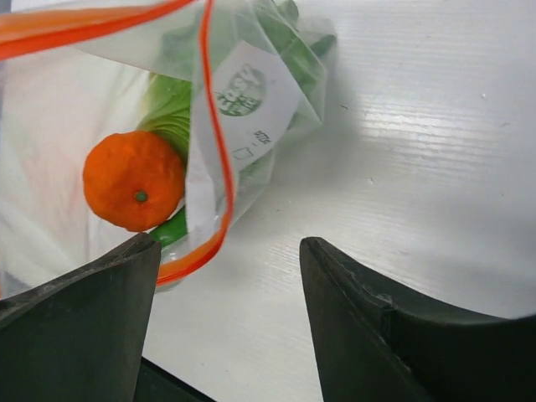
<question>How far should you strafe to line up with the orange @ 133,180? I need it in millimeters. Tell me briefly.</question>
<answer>The side-to-side move that centers the gripper on the orange @ 133,180 is 65 mm left.</answer>
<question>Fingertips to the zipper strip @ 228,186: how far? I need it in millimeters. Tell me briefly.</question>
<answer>Straight-line range from the fingertips to the zipper strip @ 228,186: 38 mm.</answer>
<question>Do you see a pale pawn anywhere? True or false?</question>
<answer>False.</answer>
